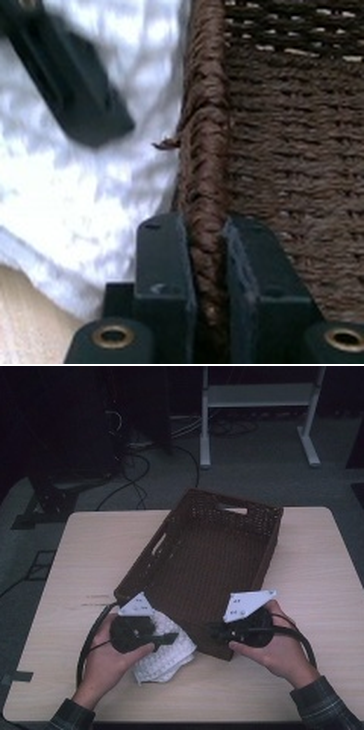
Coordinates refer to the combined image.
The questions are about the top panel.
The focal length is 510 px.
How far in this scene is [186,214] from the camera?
0.115 metres

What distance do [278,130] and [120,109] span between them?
0.139 m

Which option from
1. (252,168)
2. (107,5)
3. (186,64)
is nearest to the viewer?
(107,5)

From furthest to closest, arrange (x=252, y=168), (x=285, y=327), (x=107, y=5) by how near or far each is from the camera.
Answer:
(x=252, y=168)
(x=107, y=5)
(x=285, y=327)

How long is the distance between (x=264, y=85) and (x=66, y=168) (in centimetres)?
15.6

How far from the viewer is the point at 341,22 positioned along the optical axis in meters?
0.293

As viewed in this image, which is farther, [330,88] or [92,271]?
[330,88]

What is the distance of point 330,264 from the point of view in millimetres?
224

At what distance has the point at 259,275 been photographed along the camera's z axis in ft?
0.262

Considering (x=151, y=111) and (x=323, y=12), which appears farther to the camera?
(x=323, y=12)

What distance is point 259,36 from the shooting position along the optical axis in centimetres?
29.8

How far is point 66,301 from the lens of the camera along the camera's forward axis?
170mm

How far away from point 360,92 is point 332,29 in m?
0.039

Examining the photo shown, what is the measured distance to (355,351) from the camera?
6.6 centimetres

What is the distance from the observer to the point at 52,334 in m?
0.198

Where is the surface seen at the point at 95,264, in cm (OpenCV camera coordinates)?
(-2.8, 2.6, 16.1)

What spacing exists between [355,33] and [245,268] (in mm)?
251

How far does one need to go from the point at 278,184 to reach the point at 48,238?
0.407 feet

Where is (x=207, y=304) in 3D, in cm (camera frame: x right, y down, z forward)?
(0.5, 2.2, 9.3)

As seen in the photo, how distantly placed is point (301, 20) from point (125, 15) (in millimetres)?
177

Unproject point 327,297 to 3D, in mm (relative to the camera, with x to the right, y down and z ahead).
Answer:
(60, 48, 213)

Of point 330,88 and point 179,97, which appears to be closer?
point 179,97

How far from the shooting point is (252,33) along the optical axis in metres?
0.297
